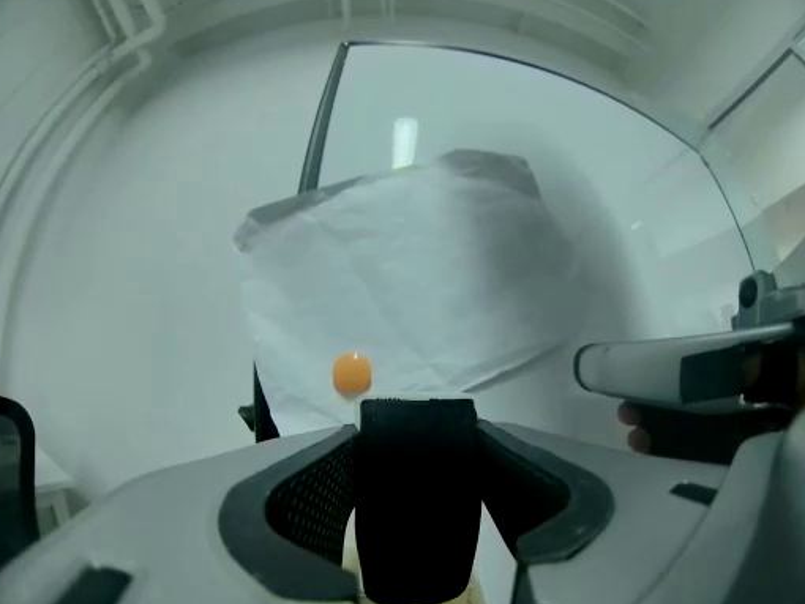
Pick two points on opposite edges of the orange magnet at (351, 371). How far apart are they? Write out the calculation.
True size ~ 3.0 cm
Edge pixels: (351, 354), (351, 393)
Size in the image = 393 - 354 = 39 px
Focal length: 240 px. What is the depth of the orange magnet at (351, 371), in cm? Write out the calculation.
Depth = focal length * true size / size in the image = 240 * 3.0 / 39 = 18.5 cm
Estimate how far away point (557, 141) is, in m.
0.271
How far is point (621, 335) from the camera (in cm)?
20.3
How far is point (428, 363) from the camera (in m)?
0.184
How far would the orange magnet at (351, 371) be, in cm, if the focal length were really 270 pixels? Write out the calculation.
Depth = focal length * true size / size in the image = 270 * 3.0 / 39 = 20.8 cm
